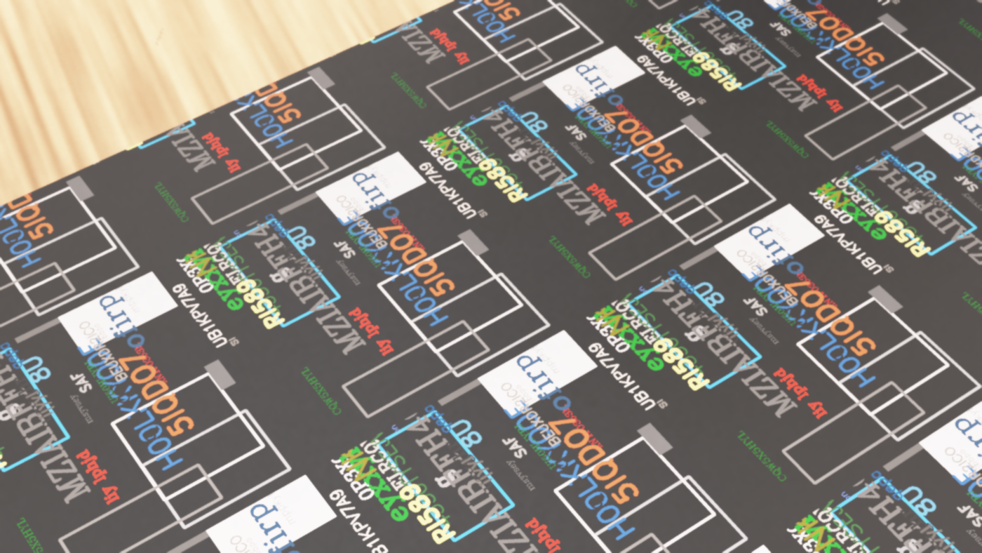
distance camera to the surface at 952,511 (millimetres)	284
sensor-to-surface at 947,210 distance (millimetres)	328
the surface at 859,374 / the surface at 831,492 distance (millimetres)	26
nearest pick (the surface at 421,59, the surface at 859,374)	surface at 859,374
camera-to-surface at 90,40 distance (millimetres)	377
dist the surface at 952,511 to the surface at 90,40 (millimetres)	212
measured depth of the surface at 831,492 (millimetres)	286
